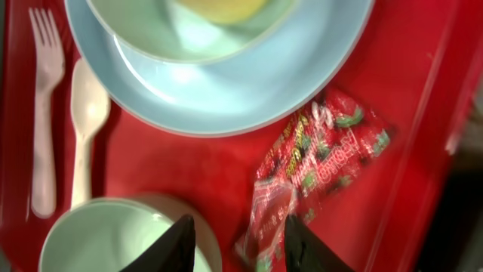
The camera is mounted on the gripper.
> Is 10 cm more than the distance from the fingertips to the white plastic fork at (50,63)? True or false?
false
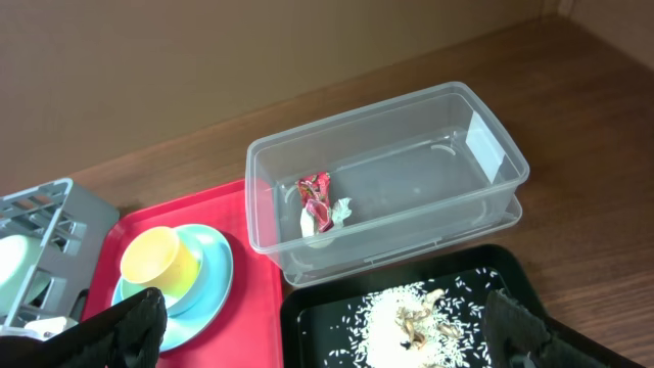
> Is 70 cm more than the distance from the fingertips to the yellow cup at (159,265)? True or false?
true
